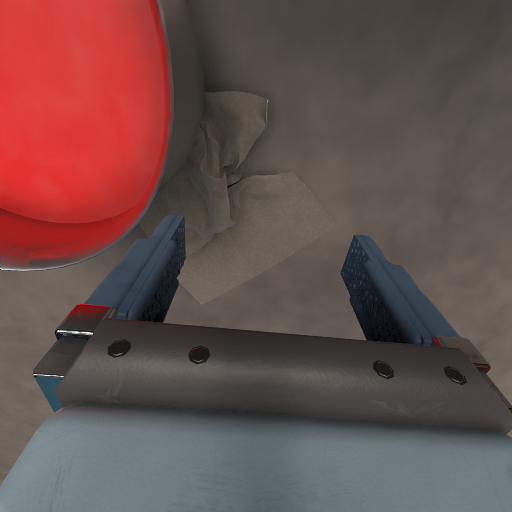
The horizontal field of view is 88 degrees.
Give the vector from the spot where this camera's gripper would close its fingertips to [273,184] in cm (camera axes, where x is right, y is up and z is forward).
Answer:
(1.4, 8.0, 15.9)

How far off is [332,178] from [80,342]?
30.6cm

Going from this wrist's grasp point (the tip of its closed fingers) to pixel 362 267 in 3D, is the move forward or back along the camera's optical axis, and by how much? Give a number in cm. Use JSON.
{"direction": "back", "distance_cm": 2.0}

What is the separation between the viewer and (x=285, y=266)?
0.384m

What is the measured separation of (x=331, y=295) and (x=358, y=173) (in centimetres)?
19.0

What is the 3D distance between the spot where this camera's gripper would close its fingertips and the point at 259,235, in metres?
0.204

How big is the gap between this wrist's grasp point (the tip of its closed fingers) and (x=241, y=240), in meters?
0.209

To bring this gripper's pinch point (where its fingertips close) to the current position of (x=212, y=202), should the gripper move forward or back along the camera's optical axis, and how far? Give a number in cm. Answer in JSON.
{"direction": "forward", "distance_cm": 15.3}

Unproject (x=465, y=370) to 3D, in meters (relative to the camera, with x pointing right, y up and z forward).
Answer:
(0.051, -0.028, 0.064)

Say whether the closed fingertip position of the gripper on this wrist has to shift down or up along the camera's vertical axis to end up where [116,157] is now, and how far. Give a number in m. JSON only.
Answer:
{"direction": "up", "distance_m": 0.079}

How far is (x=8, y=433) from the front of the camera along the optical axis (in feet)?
2.118

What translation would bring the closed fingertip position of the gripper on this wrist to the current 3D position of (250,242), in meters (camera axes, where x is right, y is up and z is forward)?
(-0.014, 0.013, 0.209)

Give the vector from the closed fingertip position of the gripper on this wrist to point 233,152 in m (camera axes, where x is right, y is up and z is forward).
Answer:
(-0.031, 0.105, 0.126)

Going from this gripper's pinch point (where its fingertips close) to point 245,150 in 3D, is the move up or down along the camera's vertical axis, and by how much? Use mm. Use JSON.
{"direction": "up", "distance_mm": 106}

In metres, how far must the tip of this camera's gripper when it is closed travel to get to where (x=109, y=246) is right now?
0.120

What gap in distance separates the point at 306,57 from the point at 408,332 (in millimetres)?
274

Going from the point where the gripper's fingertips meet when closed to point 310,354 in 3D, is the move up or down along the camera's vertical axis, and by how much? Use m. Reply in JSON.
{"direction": "down", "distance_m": 0.029}

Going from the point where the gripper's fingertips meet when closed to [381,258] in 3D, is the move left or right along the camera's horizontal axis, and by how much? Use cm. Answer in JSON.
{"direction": "right", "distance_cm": 5.4}

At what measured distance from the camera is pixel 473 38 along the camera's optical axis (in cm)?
24.7

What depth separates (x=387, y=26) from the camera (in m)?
0.242
